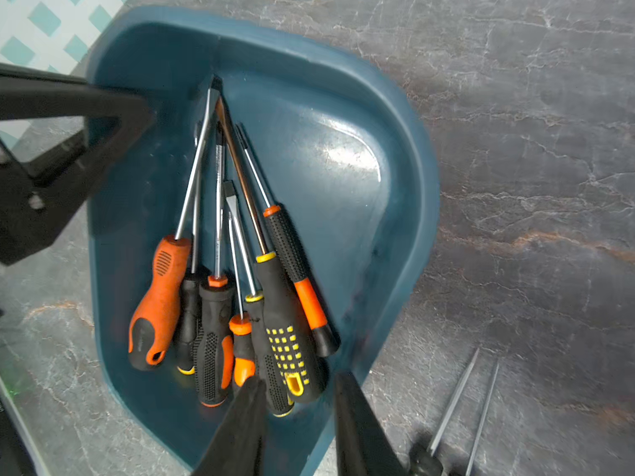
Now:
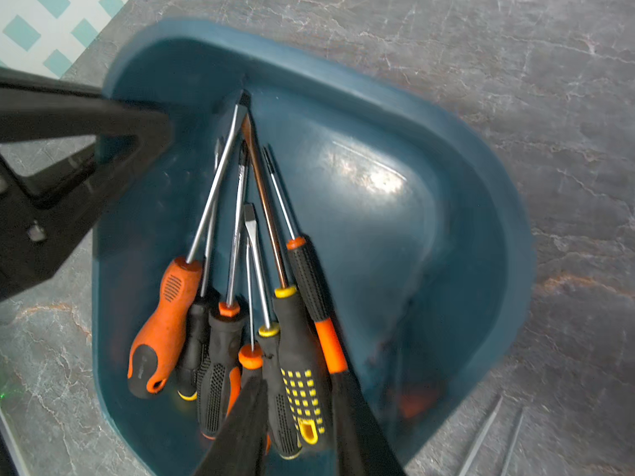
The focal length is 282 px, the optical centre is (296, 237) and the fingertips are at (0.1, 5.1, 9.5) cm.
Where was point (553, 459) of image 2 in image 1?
[529, 402]
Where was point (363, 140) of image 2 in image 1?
[323, 109]
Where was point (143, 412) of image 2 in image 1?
[146, 387]
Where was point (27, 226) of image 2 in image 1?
[27, 196]
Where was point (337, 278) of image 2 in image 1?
[312, 243]
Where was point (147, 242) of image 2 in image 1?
[138, 224]
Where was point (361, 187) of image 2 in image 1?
[325, 153]
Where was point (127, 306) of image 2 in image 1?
[126, 285]
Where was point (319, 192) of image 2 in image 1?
[289, 164]
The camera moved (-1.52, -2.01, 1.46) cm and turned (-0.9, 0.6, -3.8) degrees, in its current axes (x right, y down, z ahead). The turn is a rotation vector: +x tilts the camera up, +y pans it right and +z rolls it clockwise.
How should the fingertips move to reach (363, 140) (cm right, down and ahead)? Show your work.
Same point in image 1: (323, 109)
Lens distortion: small
With the camera's turn undone = (323, 109) rotated by (0.9, -0.6, 3.8) degrees = (329, 106)
Parallax in x = 329 - 363 = -34 px
Pixels from centre = 329 - 296 = 33 px
Depth = (focal length × move right - pixels from centre × move ahead) / parallax = (282 × (-1.52) - 33 × 1.46) / (-34) = (-428.64 - 48.18) / (-34) = -476.82 / (-34) = 14.0 cm
Right of the camera ≈ 3.3 cm
Down from the camera ≈ -4.5 cm
Offset = (right, down, depth) - fingertips = (3.3, -4.5, 14.0) - (0.1, 5.1, 9.5) = (3.2, -9.6, 4.5) cm
If I closed now, would that point be between the fingertips? no
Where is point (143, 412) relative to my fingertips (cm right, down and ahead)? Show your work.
Same point in image 1: (146, 387)
Lens distortion: small
With the camera's turn undone = (146, 387) rotated by (0.9, -0.6, 3.8) degrees = (134, 372)
Parallax in y = 372 - 412 = -40 px
Pixels from centre = 372 - 237 = 135 px
Depth = (focal length × move down - pixels from centre × move ahead) / parallax = (282 × (-2.01) - 135 × 1.46) / (-40) = (-566.82 - 197.1) / (-40) = -763.92 / (-40) = 19.1 cm
Right of the camera ≈ -10.4 cm
Down from the camera ≈ 11.1 cm
Offset = (right, down, depth) - fingertips = (-10.4, 11.1, 19.1) - (0.1, 5.1, 9.5) = (-10.5, 6.0, 9.6) cm
If I closed now, would that point be between the fingertips? no
